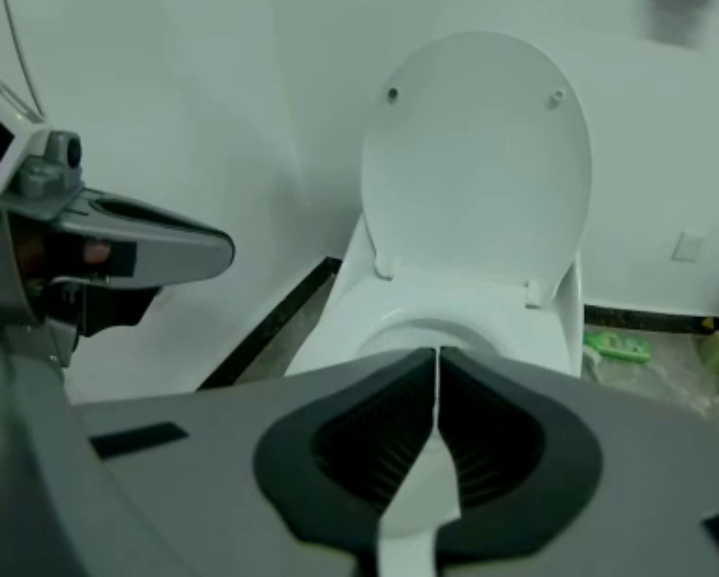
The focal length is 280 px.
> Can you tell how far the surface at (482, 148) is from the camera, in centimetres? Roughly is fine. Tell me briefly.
I'd estimate 35cm.
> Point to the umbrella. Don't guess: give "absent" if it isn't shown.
absent
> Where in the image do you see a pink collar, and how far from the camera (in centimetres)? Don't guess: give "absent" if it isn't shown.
absent
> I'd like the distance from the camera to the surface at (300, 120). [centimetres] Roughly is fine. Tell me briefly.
Roughly 87cm.
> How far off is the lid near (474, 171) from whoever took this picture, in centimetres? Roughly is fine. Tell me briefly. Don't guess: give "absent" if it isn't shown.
Close to 37cm.
